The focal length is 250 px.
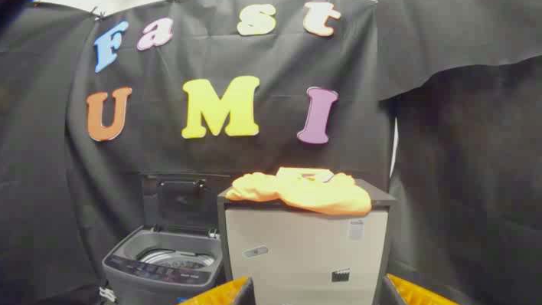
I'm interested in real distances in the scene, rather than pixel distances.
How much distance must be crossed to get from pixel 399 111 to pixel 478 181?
55.1cm

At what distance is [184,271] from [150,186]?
0.400 metres

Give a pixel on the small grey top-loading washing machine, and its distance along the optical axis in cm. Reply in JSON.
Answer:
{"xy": [162, 273], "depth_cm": 54.4}

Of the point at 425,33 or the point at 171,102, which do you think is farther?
the point at 171,102

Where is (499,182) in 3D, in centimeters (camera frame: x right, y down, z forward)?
(54.2, 6.1, 39.9)

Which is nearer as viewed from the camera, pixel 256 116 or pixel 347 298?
pixel 347 298

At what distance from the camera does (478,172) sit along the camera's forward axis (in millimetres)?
477

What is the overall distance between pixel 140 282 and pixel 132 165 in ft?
2.587

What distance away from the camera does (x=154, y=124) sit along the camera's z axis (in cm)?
112.5

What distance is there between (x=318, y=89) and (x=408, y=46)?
1.536 ft

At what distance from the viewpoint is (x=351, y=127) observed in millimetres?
1063

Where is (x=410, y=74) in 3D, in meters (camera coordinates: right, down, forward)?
(0.463, -0.332, 0.722)

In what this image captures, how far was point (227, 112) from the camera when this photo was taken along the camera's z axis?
111.4cm

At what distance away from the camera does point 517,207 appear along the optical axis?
0.329m

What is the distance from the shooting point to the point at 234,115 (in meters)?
1.112

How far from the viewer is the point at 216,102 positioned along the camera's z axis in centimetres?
111.2

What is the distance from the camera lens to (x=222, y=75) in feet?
3.619
